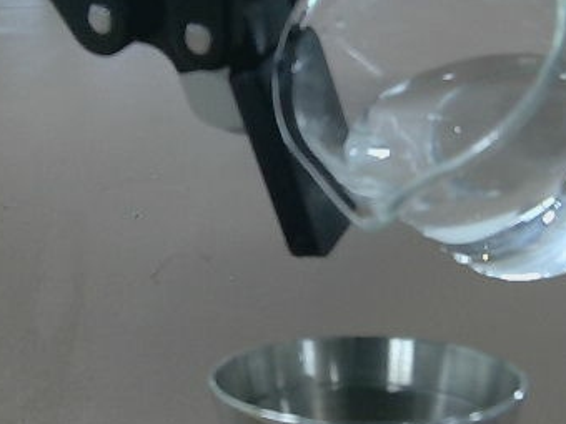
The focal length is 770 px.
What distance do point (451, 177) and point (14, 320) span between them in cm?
33.6

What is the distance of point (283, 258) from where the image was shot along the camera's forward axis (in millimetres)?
427

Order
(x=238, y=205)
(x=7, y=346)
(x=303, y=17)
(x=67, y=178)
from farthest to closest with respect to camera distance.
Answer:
(x=67, y=178) > (x=238, y=205) > (x=7, y=346) > (x=303, y=17)

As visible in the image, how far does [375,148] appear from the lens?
12.6 centimetres

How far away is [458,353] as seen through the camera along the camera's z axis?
0.132 metres

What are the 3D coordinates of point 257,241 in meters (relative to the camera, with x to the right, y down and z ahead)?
(-0.015, 0.017, 0.446)

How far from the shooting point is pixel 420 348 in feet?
0.446

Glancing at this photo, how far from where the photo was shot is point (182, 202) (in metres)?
0.497

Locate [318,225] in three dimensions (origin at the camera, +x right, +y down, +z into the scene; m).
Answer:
(0.007, 0.002, 0.142)

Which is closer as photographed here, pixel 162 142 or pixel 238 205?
pixel 238 205

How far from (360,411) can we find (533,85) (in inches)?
2.51

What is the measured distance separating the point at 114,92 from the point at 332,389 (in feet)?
1.914

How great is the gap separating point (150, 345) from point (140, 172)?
0.194m

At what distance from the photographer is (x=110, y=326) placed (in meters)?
0.391

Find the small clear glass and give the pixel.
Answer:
(448, 82)

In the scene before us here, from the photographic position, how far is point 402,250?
0.423 meters

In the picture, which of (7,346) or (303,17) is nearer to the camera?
(303,17)

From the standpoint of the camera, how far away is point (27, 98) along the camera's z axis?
2.267 feet
